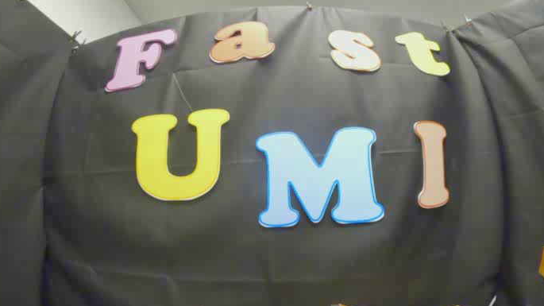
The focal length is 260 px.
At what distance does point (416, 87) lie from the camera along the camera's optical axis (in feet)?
2.536

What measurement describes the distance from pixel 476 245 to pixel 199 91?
1021 millimetres

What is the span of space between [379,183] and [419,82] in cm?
47.3

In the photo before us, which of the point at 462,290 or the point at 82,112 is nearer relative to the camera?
the point at 462,290

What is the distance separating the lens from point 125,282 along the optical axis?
57.9cm

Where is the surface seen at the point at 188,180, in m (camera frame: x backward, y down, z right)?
(-0.663, 0.079, -0.228)

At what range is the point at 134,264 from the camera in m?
0.598

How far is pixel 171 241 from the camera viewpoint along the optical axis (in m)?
0.623

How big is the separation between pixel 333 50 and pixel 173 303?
1044 millimetres

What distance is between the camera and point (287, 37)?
2.690 ft

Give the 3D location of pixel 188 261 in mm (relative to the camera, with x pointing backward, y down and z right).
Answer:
(-608, 331, -231)

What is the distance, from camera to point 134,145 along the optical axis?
0.699m

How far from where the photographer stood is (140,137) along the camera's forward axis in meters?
0.700

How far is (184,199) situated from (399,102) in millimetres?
740

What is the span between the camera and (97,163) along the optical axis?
0.684 meters

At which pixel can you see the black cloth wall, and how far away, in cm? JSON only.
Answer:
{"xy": [268, 261], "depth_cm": 61.3}
